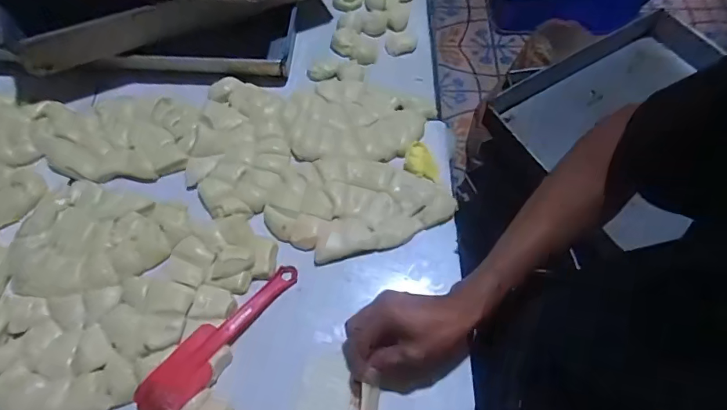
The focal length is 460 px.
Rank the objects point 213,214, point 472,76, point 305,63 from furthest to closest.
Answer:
point 472,76 > point 305,63 > point 213,214

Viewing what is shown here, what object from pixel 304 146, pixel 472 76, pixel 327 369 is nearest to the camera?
pixel 327 369

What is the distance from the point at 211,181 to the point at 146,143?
11.8 cm

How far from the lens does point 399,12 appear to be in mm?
749

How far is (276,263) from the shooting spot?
1.765 feet

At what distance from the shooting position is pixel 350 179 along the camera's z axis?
585 millimetres

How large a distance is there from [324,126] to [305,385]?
1.094 ft

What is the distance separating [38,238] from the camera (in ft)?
1.769

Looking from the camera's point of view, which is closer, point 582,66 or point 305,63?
point 305,63

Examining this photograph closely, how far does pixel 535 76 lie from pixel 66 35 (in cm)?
75.6

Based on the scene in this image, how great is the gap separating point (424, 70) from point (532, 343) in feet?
1.405

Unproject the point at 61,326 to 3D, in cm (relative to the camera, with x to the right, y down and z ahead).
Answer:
(-32.4, 13.0, 49.5)

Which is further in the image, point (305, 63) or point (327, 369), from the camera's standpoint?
point (305, 63)

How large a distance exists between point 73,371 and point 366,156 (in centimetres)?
40.5

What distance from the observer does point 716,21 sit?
212.7 cm

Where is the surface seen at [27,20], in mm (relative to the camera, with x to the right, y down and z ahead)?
(-452, -248, 619)

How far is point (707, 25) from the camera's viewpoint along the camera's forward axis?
212.0 centimetres

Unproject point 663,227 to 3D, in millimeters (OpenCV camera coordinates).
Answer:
(259, 20, 389)

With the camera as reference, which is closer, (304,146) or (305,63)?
(304,146)

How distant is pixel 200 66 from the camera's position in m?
0.658

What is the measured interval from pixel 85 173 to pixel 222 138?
17.9cm

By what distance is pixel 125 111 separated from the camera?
647mm

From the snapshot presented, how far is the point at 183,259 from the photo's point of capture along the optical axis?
532 millimetres
